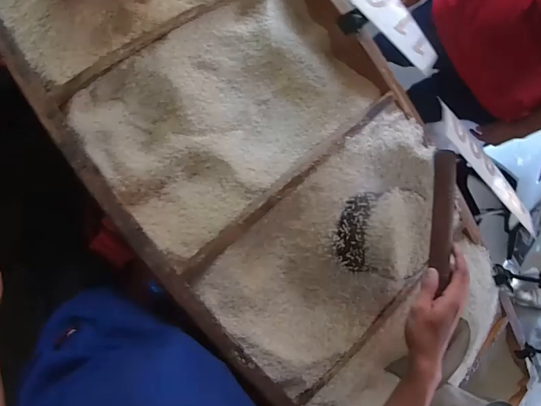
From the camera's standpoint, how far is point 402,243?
0.597m

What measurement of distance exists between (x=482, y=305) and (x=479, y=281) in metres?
0.051

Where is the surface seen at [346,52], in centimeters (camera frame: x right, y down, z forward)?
(14.0, -27.4, 72.0)

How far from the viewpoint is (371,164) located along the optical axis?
27.20 inches

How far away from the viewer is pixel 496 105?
951 millimetres

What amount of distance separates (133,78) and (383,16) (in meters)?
0.355

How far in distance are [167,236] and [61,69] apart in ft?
0.915

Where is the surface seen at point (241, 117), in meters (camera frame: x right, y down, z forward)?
(-0.048, -0.140, 0.675)

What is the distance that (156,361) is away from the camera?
0.426m

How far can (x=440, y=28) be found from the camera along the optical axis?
0.895m

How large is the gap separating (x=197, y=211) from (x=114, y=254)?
7.09 inches

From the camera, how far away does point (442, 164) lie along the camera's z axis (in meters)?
0.505

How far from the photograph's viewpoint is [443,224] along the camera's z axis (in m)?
0.505

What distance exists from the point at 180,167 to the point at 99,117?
142mm

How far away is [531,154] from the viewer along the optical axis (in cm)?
115.5

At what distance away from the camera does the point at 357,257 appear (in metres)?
0.602

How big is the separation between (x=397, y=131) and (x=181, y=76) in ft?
1.232

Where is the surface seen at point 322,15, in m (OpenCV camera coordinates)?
(0.097, -0.341, 0.709)
